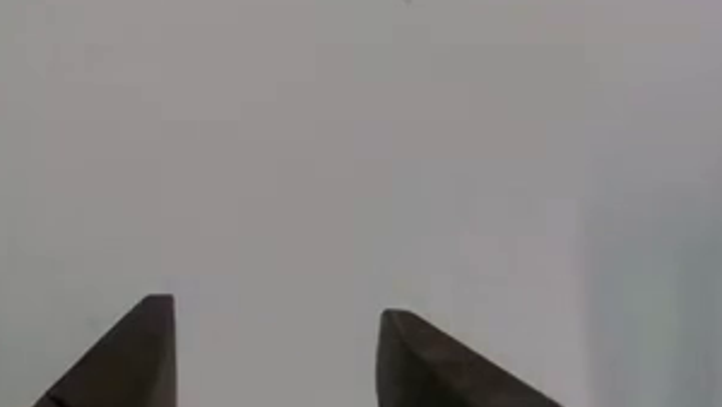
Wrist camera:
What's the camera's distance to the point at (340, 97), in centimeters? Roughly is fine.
~20cm
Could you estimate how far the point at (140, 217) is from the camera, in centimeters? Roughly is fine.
~17cm
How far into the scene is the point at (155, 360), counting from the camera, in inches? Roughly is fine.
~3in
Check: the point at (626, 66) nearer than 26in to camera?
Yes
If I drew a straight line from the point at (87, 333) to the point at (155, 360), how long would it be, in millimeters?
~84mm
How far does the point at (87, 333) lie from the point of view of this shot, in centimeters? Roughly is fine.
~16cm
